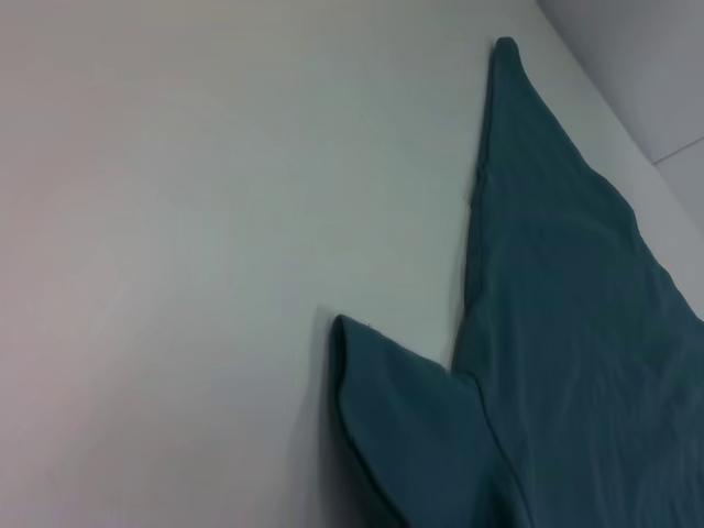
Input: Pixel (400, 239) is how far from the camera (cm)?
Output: 31.4cm
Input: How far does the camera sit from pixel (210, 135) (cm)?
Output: 24.1cm
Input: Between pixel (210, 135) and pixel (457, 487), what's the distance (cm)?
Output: 16.1cm
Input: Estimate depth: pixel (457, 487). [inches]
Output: 10.2in
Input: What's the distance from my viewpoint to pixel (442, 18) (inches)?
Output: 20.5in
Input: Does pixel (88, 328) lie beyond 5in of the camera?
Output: yep
